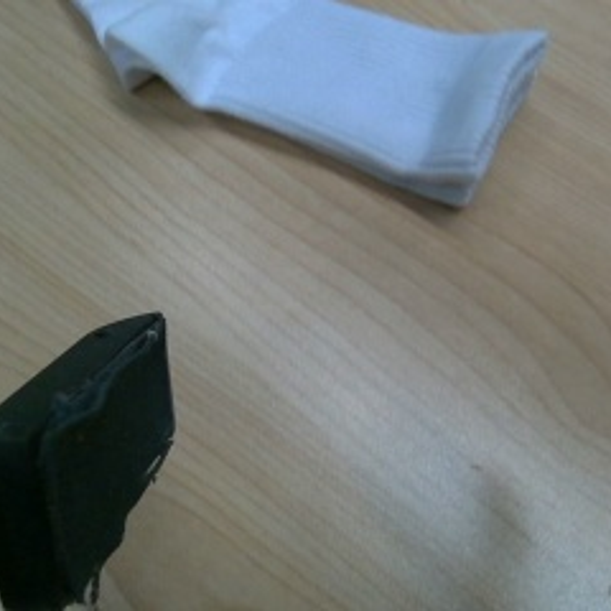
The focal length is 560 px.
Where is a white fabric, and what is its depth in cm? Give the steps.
Pixel: (395, 95)
Endpoints: (112, 62), (508, 119)
Size in pixels = √((508 - 112)² + (119 - 62)²) = 400 px
Actual size ≈ 14.0 cm
Depth = focal length × actual size / size in pixels = 560 × 14.0 / 400 = 19.6 cm
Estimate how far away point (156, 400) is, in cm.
8.4
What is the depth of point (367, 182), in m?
0.19
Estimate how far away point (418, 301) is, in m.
0.17
